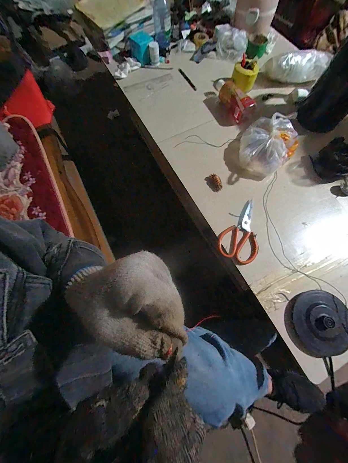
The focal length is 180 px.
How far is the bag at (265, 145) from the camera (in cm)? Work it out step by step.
Opposite edges: (265, 117), (265, 177)
Real size ≈ 19.0 cm
Size in the image = 177 - 117 = 60 px
Depth = focal length × real size / size in the image = 180 × 19.0 / 60 = 57.0 cm
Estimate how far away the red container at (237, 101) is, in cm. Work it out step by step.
Opposite edges: (224, 82), (253, 107)
Real size ≈ 14.1 cm
Size in the image = √((253 - 224)² + (107 - 82)²) = 38 px
Depth = focal length × real size / size in the image = 180 × 14.1 / 38 = 66.8 cm
